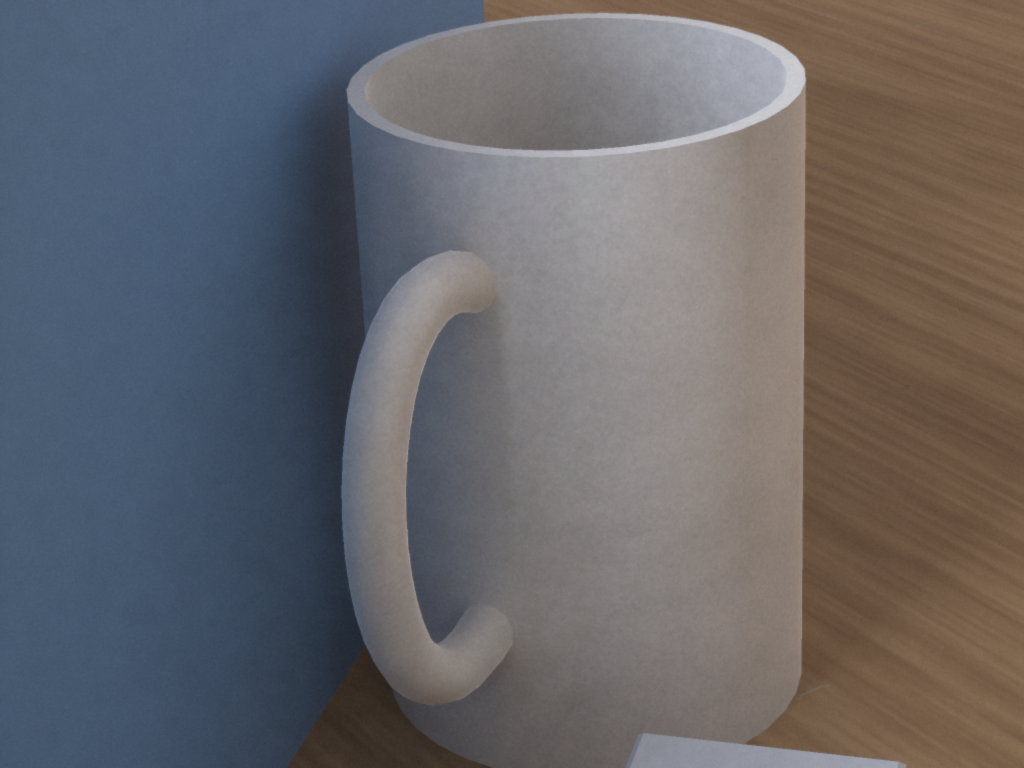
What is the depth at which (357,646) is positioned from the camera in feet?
1.536

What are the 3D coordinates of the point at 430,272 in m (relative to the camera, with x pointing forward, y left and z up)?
(0.380, 0.013, 0.017)

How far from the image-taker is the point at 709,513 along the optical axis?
41.2 centimetres

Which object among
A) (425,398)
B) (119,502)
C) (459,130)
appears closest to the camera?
(119,502)

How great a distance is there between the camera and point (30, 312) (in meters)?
0.327

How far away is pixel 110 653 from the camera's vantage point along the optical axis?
1.180 ft

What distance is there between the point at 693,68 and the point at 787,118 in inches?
1.91

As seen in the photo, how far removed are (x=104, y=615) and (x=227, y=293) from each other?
0.061 m

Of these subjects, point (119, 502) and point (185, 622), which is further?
point (185, 622)

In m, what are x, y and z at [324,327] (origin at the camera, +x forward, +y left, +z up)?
(0.437, 0.033, 0.010)

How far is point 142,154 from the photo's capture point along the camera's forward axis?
1.171 ft

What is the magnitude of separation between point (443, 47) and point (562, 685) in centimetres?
11.5

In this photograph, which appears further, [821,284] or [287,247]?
[821,284]

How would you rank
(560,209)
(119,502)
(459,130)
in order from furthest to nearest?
1. (459,130)
2. (560,209)
3. (119,502)

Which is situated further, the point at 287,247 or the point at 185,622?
the point at 287,247

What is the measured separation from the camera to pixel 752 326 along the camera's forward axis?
40.4 centimetres

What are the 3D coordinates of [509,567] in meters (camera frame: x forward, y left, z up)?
(0.413, 0.000, -0.031)

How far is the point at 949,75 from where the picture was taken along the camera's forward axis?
0.771 m

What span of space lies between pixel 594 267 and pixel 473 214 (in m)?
0.021

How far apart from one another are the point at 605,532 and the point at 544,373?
0.100 ft

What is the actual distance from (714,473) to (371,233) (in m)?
0.070

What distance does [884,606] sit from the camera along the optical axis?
0.477 m

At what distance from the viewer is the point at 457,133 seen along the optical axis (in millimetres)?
448
